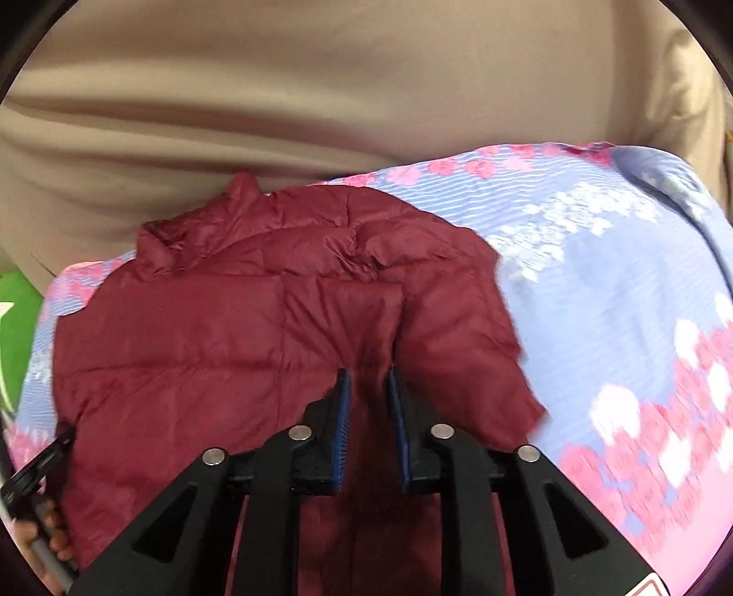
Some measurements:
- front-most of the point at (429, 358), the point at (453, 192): the point at (429, 358)
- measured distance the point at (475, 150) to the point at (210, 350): 28.2 cm
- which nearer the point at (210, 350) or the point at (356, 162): the point at (210, 350)
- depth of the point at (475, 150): 23.5 cm
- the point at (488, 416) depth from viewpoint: 10.7 cm
